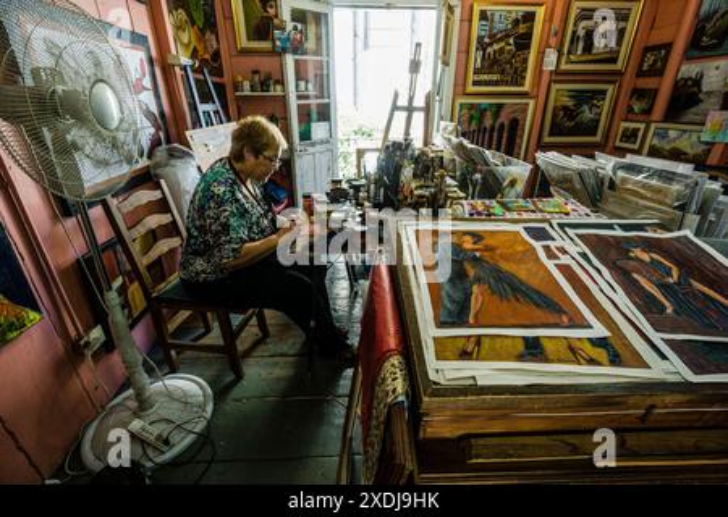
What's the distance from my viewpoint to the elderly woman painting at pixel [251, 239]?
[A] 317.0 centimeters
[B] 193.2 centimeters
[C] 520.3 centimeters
[B]
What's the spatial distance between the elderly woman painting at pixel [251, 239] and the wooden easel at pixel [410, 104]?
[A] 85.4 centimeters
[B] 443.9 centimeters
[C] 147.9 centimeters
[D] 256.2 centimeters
[C]
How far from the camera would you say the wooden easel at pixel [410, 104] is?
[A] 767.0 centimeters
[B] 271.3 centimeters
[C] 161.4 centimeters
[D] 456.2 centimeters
[B]
